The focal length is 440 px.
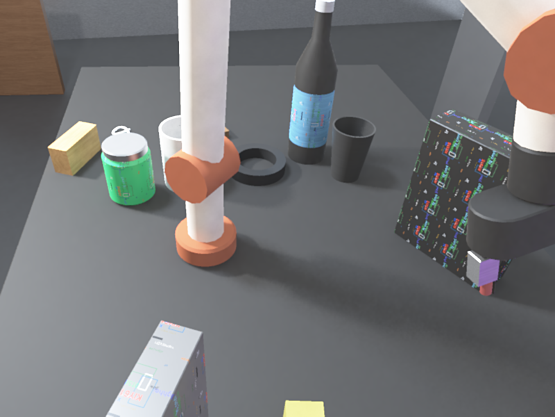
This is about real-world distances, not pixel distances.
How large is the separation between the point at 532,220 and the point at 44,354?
545mm

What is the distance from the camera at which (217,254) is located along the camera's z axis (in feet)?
2.133

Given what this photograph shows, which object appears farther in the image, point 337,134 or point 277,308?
point 337,134

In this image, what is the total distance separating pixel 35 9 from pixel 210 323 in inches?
101.07

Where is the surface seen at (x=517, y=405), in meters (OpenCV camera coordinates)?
(0.285, 0.233, 0.528)

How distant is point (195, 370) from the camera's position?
0.368 metres

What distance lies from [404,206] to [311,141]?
23.7 centimetres

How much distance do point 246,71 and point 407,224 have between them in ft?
2.326

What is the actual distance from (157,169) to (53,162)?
180 millimetres

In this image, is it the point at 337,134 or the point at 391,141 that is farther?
the point at 391,141

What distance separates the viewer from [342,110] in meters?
1.084

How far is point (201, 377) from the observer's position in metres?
0.393

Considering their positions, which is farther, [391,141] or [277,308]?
[391,141]

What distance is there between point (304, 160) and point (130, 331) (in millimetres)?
471

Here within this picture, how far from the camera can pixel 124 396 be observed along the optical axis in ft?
1.046

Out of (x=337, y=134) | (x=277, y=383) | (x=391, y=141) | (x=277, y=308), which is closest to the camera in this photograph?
(x=277, y=383)

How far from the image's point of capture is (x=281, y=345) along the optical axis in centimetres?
56.9

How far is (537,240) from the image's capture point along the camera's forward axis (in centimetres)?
38.0

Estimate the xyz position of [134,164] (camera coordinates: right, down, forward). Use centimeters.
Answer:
(-22.7, -7.0, 70.7)

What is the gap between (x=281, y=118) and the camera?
1033mm

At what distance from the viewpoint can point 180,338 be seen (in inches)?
14.10

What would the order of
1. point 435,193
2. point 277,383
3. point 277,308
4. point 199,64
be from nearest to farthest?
point 199,64
point 277,383
point 277,308
point 435,193

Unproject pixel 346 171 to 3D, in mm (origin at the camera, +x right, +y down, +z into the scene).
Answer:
(129, -69, 833)
